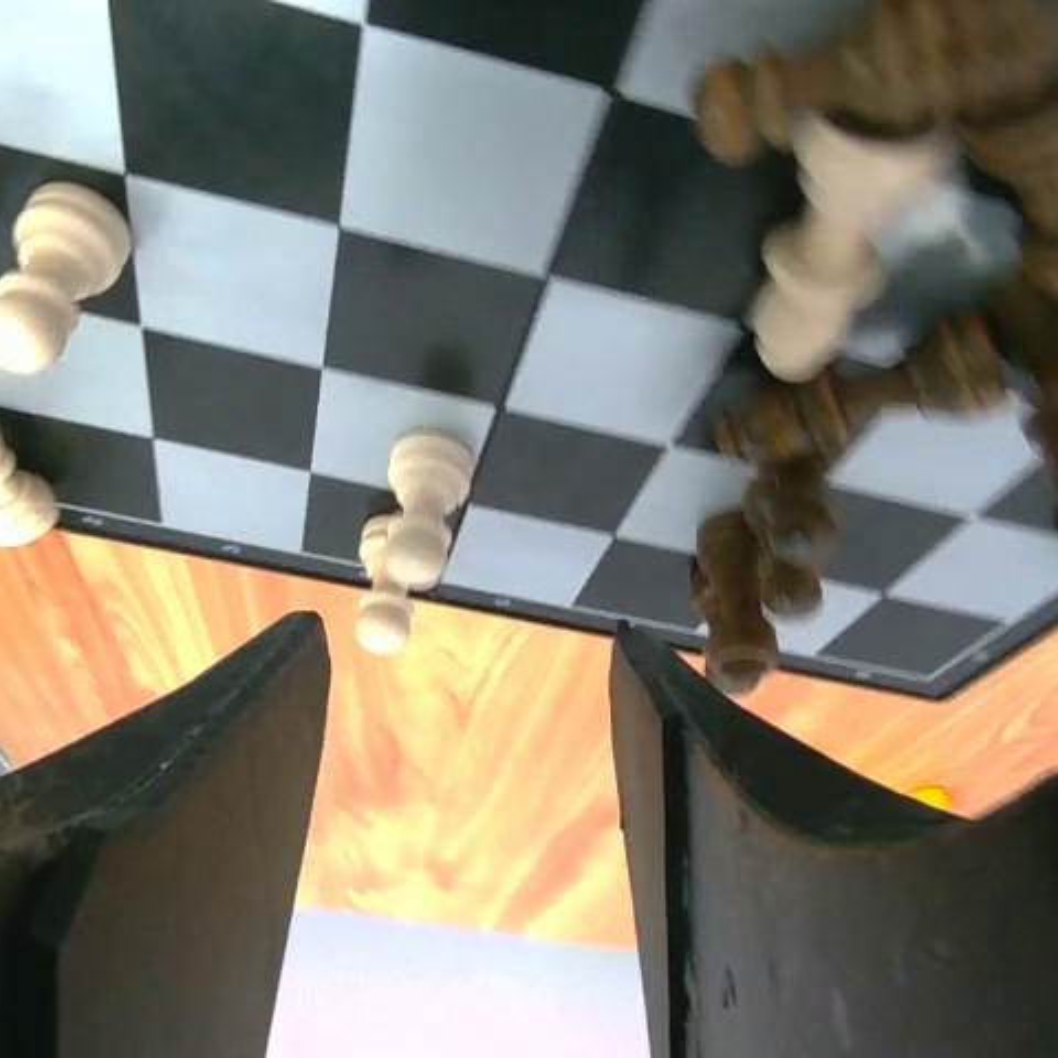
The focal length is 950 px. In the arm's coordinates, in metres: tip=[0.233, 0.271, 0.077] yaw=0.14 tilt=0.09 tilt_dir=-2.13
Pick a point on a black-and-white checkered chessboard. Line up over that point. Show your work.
Black-and-white checkered chessboard: pixel (450, 232)
Going straight down, the gripper lands at: (484, 424)
Gap right in the image ≈ -0.003 m
Gap up in the image ≈ 0.043 m
Image right, in the arm's axes = (cos(yaw), sin(yaw)) = (cos(0.14), sin(0.14)) = (0.990, 0.140)
Image up, in the arm's axes = (-sin(yaw), cos(yaw)) = (-0.140, 0.990)
Move = gap right × image right + gap up × image up = -0.003 × (0.990, 0.140) + 0.043 × (-0.140, 0.990) = (-0.009, 0.042) m
Target = tip + move = (0.233, 0.271) + (-0.009, 0.042) = (0.224, 0.313) m
Length of the move = √((-0.009)² + 0.042²) = 0.043 m
Already lined up (within 0.02 m)? 0.043 ≥ 0.02, so no
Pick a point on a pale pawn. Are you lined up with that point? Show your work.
Pale pawn: pixel (73, 241)
Going straight down, the gripper lands at: (484, 424)
Gap right in the image ≈ -0.057 m
Gap up in the image ≈ 0.045 m
Image right, in the arm's axes = (cos(yaw), sin(yaw)) = (cos(0.14), sin(0.14)) = (0.990, 0.140)
Image up, in the arm's axes = (-sin(yaw), cos(yaw)) = (-0.140, 0.990)
Move = gap right × image right + gap up × image up = -0.057 × (0.990, 0.140) + 0.045 × (-0.140, 0.990) = (-0.063, 0.037) m
Target = tip + move = (0.233, 0.271) + (-0.063, 0.037) = (0.170, 0.308) m
Length of the move = √((-0.063)² + 0.037²) = 0.073 m
Lined up (within 0.02 m)? 0.073 ≥ 0.02, so no
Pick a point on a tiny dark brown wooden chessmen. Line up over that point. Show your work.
Tiny dark brown wooden chessmen: pixel (741, 638)
Going straight down, the gripper lands at: (484, 424)
Gap right in the image ≈ 0.050 m
Gap up in the image ≈ -0.025 m
Image right, in the arm's axes = (cos(yaw), sin(yaw)) = (cos(0.14), sin(0.14)) = (0.990, 0.140)
Image up, in the arm's axes = (-sin(yaw), cos(yaw)) = (-0.140, 0.990)
Move = gap right × image right + gap up × image up = 0.050 × (0.990, 0.140) + (-0.025) × (-0.140, 0.990) = (0.053, -0.018) m
Target = tip + move = (0.233, 0.271) + (0.053, -0.018) = (0.286, 0.253) m
Length of the move = √(0.053² + (-0.018)²) = 0.056 m
Already lined up (within 0.02 m)? 0.056 ≥ 0.02, so no
